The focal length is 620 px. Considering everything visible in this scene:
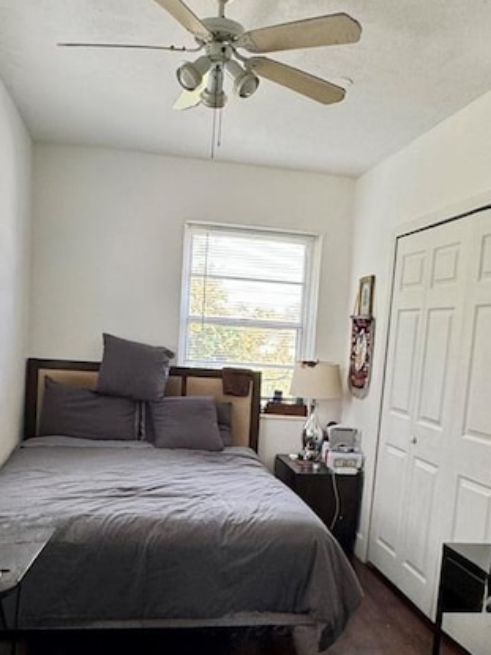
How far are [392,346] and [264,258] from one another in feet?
4.44

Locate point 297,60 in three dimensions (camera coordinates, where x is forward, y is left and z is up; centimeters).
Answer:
(279, -23, 112)

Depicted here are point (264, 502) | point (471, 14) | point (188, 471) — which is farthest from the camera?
point (188, 471)

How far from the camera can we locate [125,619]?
7.60 ft

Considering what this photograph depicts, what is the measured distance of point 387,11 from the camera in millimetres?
2343

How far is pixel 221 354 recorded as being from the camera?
181 inches

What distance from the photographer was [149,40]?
2.72 metres

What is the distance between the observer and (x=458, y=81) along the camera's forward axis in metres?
2.86

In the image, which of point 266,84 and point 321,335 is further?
point 321,335

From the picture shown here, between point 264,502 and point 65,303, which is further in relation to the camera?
point 65,303

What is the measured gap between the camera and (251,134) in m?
3.86

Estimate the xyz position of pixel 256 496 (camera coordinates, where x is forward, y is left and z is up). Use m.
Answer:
(2.83, -0.05, -0.81)

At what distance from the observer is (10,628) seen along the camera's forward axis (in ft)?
7.59

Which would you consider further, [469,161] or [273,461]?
[273,461]

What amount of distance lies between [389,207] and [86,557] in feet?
9.23

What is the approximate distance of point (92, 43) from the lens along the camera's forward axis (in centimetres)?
278

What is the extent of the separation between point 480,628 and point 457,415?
0.98m

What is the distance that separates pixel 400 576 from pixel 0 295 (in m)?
2.70

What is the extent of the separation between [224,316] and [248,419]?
2.57 ft

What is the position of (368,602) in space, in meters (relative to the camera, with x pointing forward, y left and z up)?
(3.19, -0.68, -1.51)

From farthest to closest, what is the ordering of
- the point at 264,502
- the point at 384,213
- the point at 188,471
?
the point at 384,213 → the point at 188,471 → the point at 264,502

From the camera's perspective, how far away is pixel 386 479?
3635mm

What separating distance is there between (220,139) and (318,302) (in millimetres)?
1355
